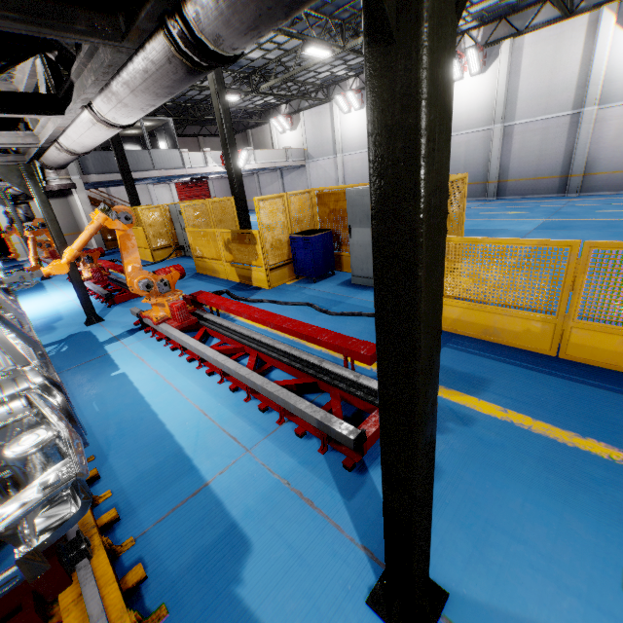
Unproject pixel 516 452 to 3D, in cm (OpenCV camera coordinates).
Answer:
(186, 127, 282)

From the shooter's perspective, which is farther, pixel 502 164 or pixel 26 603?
pixel 502 164

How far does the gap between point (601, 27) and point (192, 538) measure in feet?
76.9

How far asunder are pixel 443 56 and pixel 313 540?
2.85m

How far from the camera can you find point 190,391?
14.1ft

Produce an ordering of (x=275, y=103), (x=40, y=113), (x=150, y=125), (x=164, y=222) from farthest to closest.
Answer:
(x=275, y=103)
(x=150, y=125)
(x=164, y=222)
(x=40, y=113)

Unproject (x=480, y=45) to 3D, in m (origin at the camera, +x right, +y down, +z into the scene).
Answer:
(9.46, -14.92, 17.45)

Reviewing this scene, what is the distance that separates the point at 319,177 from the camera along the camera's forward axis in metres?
28.4

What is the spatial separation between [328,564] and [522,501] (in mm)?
1561

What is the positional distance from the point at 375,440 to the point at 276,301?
175 inches

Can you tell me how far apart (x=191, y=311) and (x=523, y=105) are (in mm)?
21038

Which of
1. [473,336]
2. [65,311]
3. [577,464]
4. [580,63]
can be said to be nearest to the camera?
[577,464]

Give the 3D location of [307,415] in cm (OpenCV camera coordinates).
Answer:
(-4, 102, 307)

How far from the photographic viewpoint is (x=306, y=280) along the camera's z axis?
8375 mm

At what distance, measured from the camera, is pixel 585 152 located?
52.2 feet

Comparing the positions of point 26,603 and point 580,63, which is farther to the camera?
point 580,63

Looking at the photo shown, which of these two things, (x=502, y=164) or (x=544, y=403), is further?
(x=502, y=164)

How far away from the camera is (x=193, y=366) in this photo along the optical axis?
4906 millimetres

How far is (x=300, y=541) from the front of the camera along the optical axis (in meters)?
2.34

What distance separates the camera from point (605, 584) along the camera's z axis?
191 centimetres

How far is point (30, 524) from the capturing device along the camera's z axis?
191cm

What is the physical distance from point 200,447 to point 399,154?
11.2 feet

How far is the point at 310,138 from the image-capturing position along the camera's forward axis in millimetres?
27641
